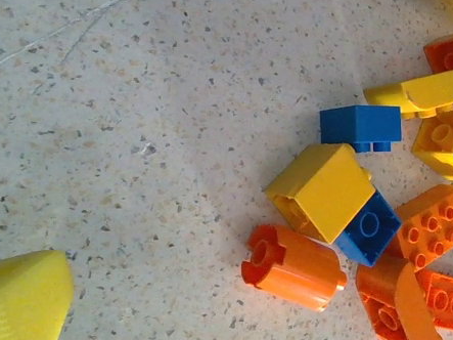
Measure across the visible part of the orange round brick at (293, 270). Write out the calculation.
True size ≈ 3.0 cm
Edge pixels: (282, 298), (307, 237)
Size in pixels = sqrt((307 - 282)^2 + (298 - 237)^2) = 66 px
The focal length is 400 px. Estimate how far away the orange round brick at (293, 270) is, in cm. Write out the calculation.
Depth = focal length * true size / size in pixels = 400 * 3.0 / 66 = 18.2 cm
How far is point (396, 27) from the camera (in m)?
0.26
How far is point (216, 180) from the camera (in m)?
0.20
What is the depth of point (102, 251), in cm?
17.4
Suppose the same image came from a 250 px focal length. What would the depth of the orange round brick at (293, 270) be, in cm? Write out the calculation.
Depth = focal length * true size / size in pixels = 250 * 3.0 / 66 = 11.4 cm
